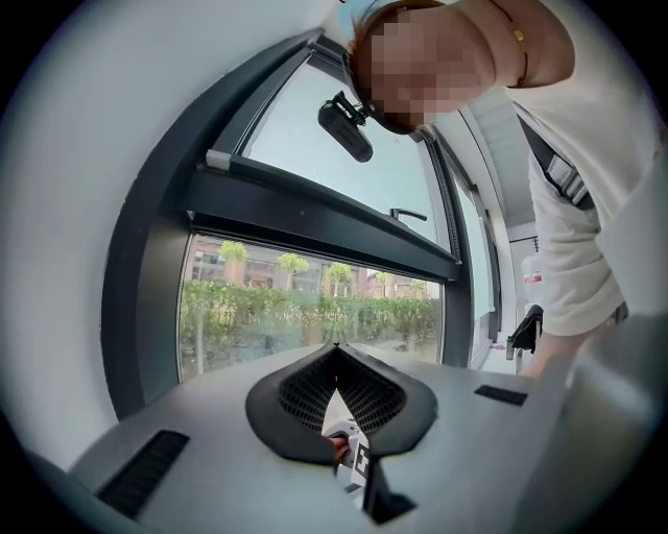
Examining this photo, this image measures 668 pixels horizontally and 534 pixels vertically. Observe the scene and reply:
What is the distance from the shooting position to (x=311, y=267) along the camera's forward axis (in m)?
0.336

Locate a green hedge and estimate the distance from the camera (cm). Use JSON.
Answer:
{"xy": [312, 318], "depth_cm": 32.8}

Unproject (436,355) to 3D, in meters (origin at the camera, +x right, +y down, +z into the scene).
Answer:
(0.471, 0.408, 0.602)

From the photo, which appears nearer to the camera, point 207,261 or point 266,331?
point 207,261

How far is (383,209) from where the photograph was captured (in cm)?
43.9

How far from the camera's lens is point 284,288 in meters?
0.302

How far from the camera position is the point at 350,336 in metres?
0.373

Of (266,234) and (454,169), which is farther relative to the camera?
(454,169)

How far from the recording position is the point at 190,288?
0.207 meters

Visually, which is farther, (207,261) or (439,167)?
(439,167)

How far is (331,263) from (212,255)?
0.792 ft

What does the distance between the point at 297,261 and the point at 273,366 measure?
26.0 centimetres

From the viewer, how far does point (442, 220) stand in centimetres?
64.6

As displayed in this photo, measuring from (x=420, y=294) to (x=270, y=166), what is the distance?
0.606 meters

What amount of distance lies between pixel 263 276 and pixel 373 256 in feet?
0.713

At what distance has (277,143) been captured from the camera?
0.289m

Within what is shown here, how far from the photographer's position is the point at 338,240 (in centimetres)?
26.5

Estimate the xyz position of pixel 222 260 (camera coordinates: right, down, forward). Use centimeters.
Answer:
(-19.7, -1.3, 24.3)
